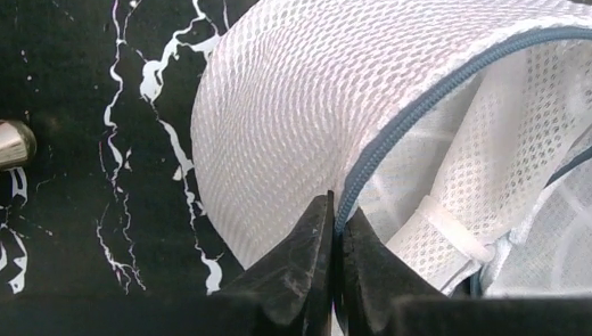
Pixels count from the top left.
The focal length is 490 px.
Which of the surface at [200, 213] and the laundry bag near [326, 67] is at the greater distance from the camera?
The surface at [200, 213]
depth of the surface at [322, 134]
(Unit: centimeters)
14.9 cm
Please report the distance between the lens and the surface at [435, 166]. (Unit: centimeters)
24.7 cm
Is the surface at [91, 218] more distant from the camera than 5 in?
Yes
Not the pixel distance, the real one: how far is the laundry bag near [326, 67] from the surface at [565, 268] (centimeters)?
18.0 cm
